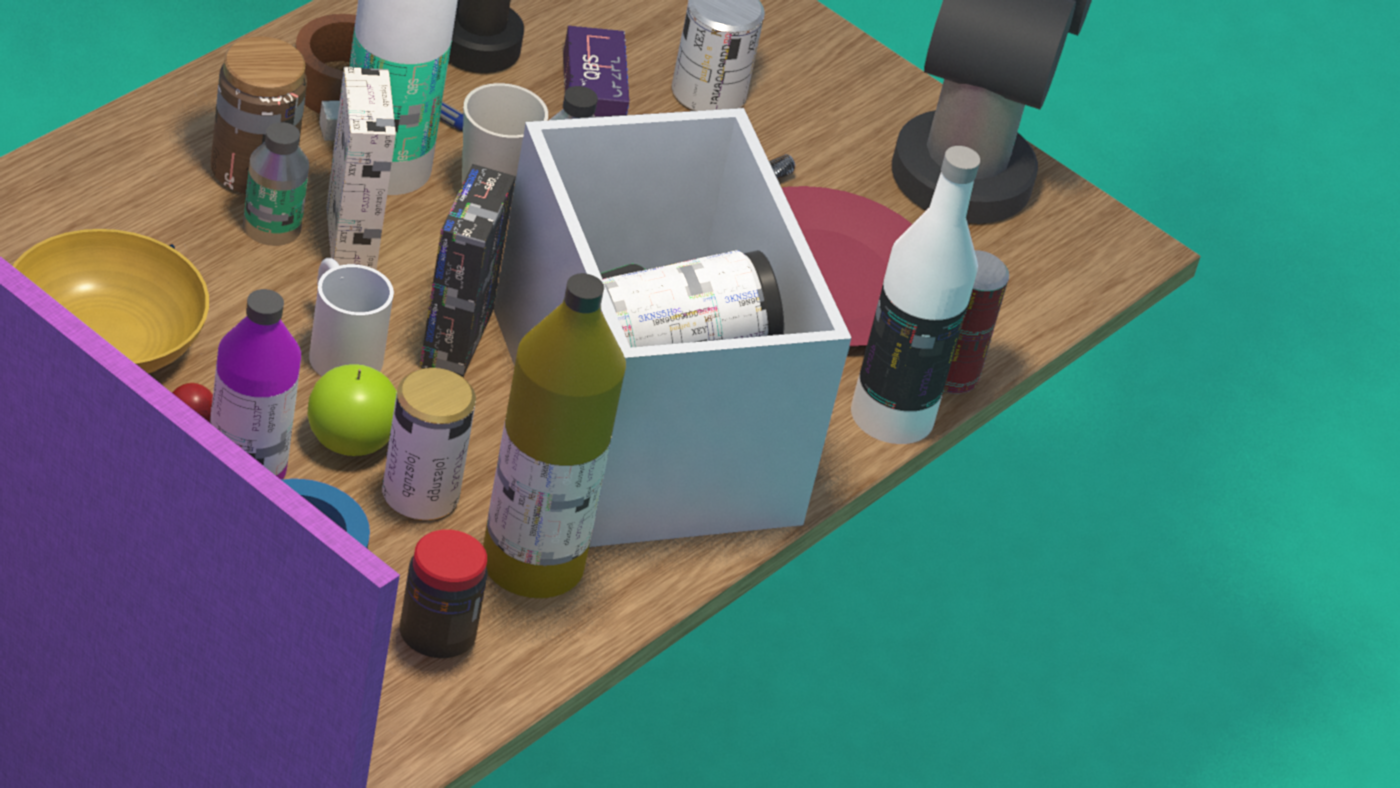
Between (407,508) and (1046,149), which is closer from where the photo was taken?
(407,508)

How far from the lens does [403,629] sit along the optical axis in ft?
10.078

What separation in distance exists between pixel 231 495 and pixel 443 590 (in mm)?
306

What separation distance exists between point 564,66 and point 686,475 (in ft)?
2.093

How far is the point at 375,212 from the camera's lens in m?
3.357

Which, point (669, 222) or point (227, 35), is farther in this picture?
point (227, 35)

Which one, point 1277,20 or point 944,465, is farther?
point 1277,20

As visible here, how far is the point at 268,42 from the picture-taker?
3416mm

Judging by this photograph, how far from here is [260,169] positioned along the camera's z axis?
3.364 meters

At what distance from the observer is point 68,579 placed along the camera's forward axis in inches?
116.97

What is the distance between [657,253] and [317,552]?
759 millimetres

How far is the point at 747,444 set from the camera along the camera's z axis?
316.7 cm

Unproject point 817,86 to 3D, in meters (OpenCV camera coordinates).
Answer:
(0.116, -0.303, 3.719)

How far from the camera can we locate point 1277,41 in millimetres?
5351

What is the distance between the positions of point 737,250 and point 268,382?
46.9 centimetres

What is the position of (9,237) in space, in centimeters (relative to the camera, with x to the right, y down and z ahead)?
(-61.6, -14.0, 336.4)

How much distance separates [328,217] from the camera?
11.302 ft
